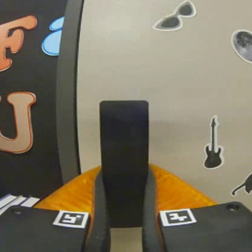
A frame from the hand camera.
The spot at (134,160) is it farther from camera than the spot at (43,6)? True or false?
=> False.
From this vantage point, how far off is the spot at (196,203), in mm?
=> Roughly 95 mm.
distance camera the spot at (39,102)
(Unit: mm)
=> 720 mm from the camera.
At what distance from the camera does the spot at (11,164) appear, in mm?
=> Looks like 753 mm.
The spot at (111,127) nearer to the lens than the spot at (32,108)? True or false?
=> True.
